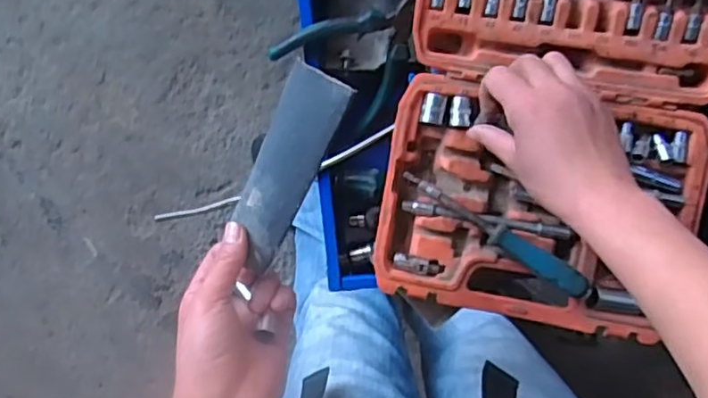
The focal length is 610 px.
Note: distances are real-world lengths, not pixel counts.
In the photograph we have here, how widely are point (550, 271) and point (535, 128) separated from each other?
0.437 ft

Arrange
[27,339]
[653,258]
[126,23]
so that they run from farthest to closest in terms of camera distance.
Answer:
[27,339]
[126,23]
[653,258]

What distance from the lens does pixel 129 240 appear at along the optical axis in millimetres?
1300

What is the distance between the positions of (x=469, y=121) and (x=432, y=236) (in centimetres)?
10.2

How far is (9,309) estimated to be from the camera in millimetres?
1340

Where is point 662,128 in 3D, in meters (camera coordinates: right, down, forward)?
(0.241, -0.056, 0.510)

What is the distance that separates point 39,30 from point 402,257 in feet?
3.586

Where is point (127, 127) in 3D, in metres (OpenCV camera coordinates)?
(-0.486, -0.153, 1.268)

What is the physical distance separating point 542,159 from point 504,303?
6.26 inches

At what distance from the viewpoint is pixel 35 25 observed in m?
1.248

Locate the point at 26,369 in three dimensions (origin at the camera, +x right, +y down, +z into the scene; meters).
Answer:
(-0.766, 0.401, 1.387)

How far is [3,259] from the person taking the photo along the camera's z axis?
1338mm

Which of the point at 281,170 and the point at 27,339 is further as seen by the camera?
the point at 27,339

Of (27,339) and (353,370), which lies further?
(27,339)

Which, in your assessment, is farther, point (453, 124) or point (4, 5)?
point (4, 5)

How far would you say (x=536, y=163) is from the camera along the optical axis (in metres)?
0.433

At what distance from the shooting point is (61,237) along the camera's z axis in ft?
4.334

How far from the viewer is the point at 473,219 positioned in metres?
0.522

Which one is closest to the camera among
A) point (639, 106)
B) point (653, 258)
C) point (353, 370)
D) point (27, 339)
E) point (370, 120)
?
point (653, 258)

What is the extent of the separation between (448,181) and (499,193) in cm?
4.4

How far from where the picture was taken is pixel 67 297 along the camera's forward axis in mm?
1335

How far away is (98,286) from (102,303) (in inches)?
1.69

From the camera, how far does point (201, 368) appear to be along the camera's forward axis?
14.38 inches
